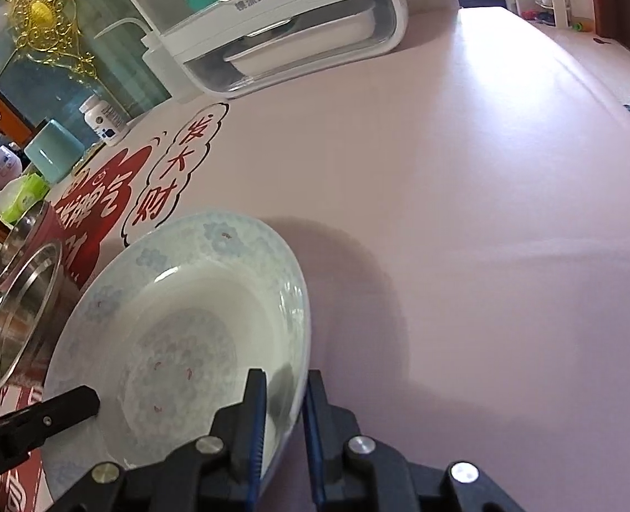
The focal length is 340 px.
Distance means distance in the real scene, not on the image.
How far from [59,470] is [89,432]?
29 mm

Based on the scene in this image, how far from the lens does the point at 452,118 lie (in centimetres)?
20.3

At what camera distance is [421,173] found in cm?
18.3

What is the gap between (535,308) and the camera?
4.61 inches

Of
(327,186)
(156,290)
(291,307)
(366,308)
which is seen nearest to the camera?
(291,307)

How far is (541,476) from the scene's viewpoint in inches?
3.14

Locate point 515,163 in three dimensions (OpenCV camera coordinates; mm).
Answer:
(113, -54, 162)

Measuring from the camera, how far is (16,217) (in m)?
0.537

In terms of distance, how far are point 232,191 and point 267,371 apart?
15.6cm

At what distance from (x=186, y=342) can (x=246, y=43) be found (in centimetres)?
30.5

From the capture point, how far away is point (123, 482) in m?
0.054

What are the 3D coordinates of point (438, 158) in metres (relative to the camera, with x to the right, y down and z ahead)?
(0.073, -0.058, 0.186)

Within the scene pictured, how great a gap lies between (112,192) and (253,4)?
0.276 metres

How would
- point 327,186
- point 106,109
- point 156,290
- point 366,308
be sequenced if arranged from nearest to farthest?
point 366,308 < point 156,290 < point 327,186 < point 106,109

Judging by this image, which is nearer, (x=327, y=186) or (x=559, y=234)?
(x=559, y=234)

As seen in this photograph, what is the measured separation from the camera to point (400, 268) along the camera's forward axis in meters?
0.153

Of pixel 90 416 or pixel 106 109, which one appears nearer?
pixel 90 416

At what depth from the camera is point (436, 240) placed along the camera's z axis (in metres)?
0.154

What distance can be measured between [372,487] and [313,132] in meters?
0.239

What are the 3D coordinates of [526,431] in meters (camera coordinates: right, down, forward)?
(0.078, 0.059, 0.092)

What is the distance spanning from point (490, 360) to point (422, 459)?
4.5 centimetres

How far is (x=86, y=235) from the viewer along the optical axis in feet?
1.075

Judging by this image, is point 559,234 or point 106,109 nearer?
point 559,234
